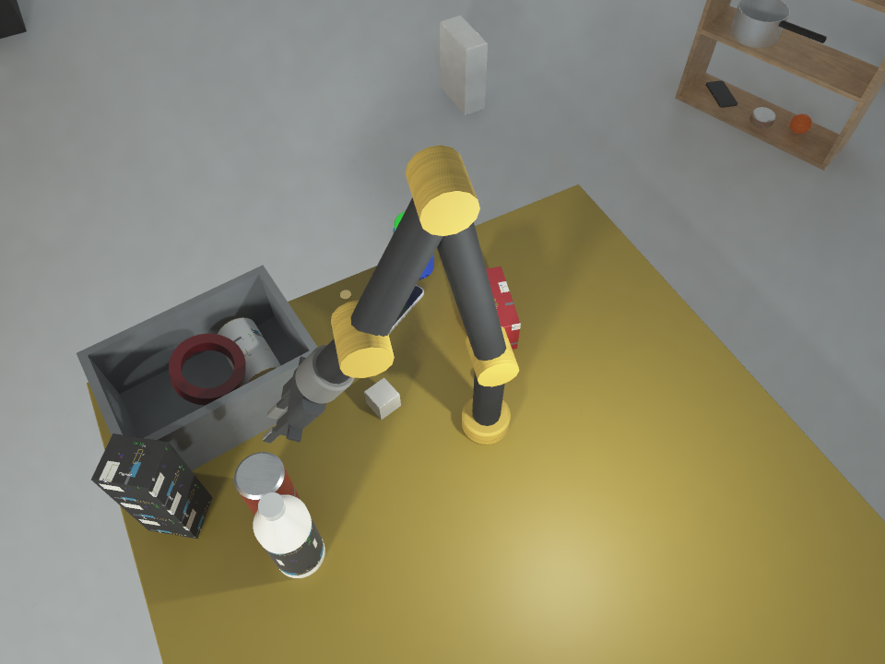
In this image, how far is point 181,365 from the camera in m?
1.015

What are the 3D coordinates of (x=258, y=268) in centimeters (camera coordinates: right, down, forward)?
(-29.3, -10.1, 109.4)

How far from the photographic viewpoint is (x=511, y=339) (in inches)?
44.09

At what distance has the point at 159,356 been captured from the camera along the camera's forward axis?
1092mm

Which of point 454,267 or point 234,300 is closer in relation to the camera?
point 454,267

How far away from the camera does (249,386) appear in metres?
0.973

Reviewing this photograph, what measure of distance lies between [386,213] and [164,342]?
4.475 feet

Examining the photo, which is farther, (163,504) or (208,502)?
(208,502)

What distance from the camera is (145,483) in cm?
81.8

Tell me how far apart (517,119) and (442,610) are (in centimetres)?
209.3

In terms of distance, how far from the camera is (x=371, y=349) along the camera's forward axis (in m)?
0.688

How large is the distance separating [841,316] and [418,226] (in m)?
1.913

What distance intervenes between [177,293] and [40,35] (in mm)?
1659

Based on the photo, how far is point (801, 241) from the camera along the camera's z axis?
2265 millimetres

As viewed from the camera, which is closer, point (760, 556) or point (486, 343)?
point (486, 343)

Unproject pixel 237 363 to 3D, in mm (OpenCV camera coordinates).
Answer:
(-307, 48, 1030)

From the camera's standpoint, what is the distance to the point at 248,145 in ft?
8.370
